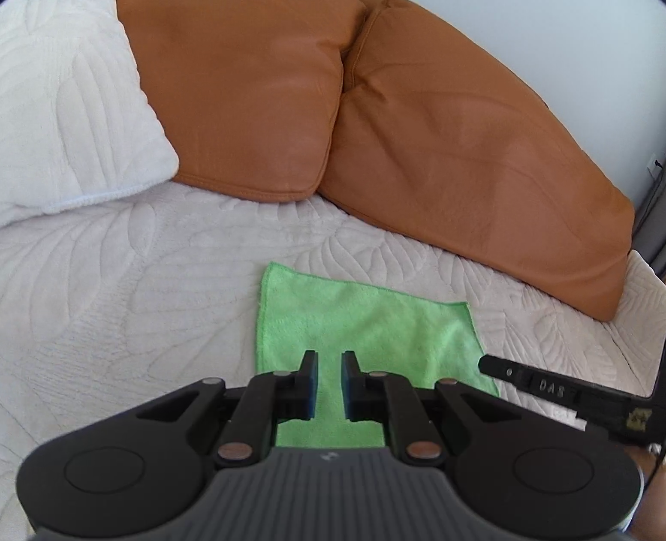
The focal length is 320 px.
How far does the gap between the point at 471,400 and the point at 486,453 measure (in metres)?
0.029

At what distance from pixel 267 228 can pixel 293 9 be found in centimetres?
34.6

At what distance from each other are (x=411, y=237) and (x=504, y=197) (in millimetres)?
190

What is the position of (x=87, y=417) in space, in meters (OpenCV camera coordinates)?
(-0.148, 0.086, 0.135)

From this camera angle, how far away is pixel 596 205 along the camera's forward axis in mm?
590

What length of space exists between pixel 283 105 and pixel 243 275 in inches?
8.99

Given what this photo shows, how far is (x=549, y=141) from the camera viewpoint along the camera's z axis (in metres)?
0.507

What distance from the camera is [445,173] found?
454 millimetres

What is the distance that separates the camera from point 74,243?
21.1 centimetres

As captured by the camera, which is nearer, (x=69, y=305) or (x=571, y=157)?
(x=69, y=305)

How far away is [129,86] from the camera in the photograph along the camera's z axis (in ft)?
0.742

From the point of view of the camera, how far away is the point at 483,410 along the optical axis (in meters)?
0.077

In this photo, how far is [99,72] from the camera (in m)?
0.195

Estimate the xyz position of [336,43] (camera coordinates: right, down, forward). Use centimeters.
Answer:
(0.6, -35.0, 40.5)

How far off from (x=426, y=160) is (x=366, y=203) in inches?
4.58

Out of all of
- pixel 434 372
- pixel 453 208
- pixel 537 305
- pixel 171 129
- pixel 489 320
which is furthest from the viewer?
pixel 537 305

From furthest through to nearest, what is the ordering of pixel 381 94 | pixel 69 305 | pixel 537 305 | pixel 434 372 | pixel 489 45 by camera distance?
1. pixel 489 45
2. pixel 537 305
3. pixel 381 94
4. pixel 434 372
5. pixel 69 305

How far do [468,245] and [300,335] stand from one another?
34.8 cm

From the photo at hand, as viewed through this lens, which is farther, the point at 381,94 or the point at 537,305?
the point at 537,305

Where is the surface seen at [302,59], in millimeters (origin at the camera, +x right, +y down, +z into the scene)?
(-41, -290, 371)

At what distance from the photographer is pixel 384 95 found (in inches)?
16.68

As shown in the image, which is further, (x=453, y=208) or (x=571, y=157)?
(x=571, y=157)

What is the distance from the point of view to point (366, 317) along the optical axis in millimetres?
290
